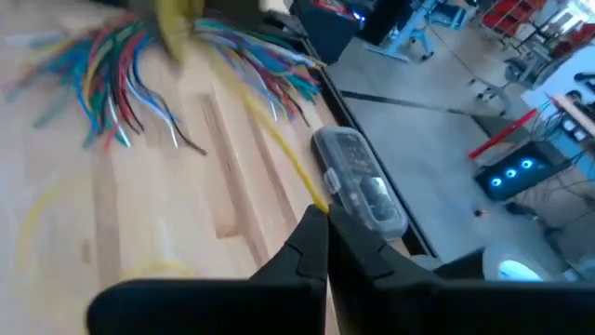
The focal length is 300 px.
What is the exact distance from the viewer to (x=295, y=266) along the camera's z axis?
6.1cm

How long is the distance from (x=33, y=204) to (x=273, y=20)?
433mm

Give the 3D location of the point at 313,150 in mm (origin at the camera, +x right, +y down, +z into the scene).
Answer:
(22, -19, 385)

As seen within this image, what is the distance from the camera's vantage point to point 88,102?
26.9 cm

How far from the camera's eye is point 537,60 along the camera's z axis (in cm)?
346.1

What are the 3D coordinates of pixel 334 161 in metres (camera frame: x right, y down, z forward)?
(0.045, -0.005, 0.356)

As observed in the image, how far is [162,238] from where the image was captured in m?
0.24

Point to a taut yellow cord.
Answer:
(278, 140)

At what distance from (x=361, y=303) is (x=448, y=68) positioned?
4.59 meters

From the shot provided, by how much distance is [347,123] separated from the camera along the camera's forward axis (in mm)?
440

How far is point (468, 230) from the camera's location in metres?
1.97

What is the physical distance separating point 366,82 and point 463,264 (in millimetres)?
2471

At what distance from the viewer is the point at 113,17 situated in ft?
1.14

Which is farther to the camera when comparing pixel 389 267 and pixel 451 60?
pixel 451 60

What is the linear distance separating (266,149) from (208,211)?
0.11m

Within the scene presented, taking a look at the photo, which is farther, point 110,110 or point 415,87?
point 415,87

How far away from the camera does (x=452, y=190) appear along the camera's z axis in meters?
2.17

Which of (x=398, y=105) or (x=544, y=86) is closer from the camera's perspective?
(x=398, y=105)
